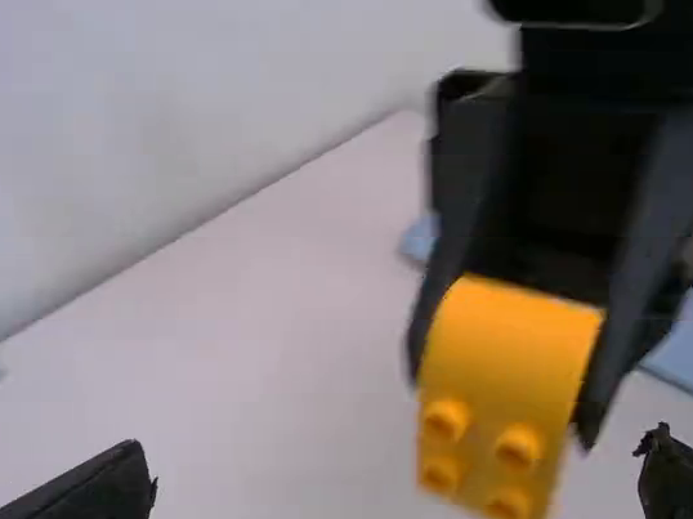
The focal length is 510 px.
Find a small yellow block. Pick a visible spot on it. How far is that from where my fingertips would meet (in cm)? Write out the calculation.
Where the fingertips would meet: pixel (396, 465), depth ~ 9.5 cm
Small yellow block: pixel (501, 362), depth ~ 9.7 cm
Forward = object depth - fingertip depth = 9.7 - 9.5 = 0.2 cm
Right of the fingertips ~ 2.0 cm
Down from the fingertips ~ -1.9 cm
Distance = sqrt(forward**2 + right**2 + down**2) = sqrt(0.2**2 + 2.0**2 + (-1.9)**2) = 2.8 cm
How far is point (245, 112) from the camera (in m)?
0.549
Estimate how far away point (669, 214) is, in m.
0.103
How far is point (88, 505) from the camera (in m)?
0.076
